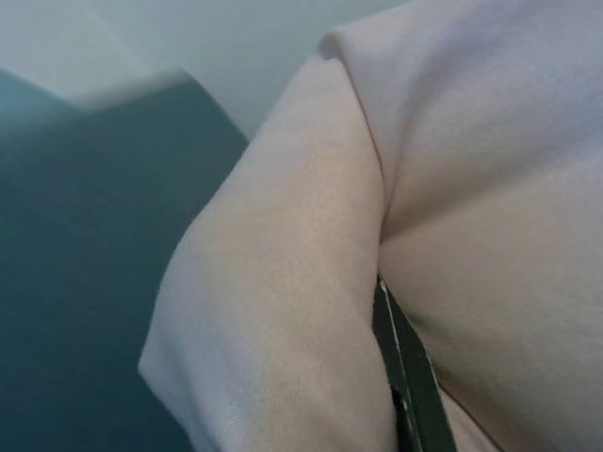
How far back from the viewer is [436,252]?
0.283 ft

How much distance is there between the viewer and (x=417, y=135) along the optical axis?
9.3 centimetres

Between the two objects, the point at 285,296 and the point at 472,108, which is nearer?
the point at 285,296

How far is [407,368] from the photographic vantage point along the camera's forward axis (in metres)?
0.067

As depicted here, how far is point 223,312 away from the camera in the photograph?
62mm

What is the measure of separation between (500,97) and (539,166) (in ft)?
0.056

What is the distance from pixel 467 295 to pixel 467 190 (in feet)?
0.079

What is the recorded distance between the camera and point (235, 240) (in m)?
0.069

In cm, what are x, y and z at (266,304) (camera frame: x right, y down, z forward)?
(-0.5, 1.2, 6.1)

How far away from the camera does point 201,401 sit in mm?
61

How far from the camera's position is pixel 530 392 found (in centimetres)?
6.7

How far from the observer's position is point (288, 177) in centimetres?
8.4

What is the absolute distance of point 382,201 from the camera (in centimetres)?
8.9

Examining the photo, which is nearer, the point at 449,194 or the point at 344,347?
the point at 344,347

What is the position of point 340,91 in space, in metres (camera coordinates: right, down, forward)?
(0.010, -0.035, 0.101)

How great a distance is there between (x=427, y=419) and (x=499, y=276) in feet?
0.101

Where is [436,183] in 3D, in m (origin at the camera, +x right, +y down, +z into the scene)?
(0.032, -0.010, 0.090)

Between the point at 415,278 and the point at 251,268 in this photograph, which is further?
the point at 415,278

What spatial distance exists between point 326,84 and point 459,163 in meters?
0.041
